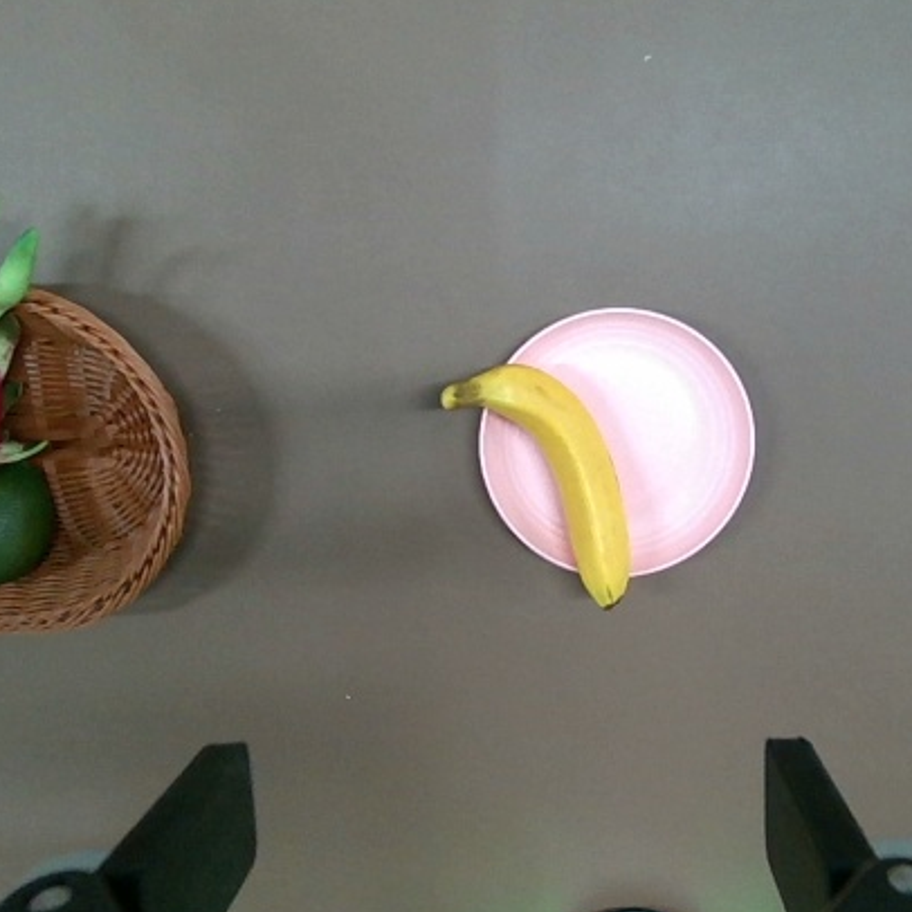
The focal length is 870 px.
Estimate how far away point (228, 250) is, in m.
0.619
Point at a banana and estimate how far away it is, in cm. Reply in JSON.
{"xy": [529, 396], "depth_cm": 59.8}
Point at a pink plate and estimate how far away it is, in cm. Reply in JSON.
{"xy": [663, 396], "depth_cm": 63.2}
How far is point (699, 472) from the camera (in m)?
0.642
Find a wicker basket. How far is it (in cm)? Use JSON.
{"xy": [115, 459], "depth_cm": 63.4}
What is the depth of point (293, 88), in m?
0.597
